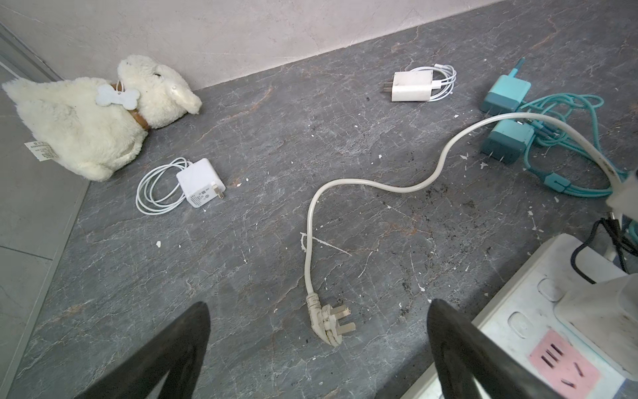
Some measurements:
1. Horizontally in the camera view, the space between the plush dog and the white charger block near (200, 182) lies on which side of the white charger block near (200, 182), left or right?
[1] right [2] left
[2] left
2. Suppose a detector swapped the horizontal pixel positions of the plush dog and the white charger block near (200, 182), with x growing rightward. Would the x-value it gives the white charger block near (200, 182) be too large or too small?
[1] too small [2] too large
[1] too small
3. If the plug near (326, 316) gets picked up only if it is not farther from the camera than the white charger block near (200, 182), does the plug get picked up?
[1] no [2] yes
[2] yes
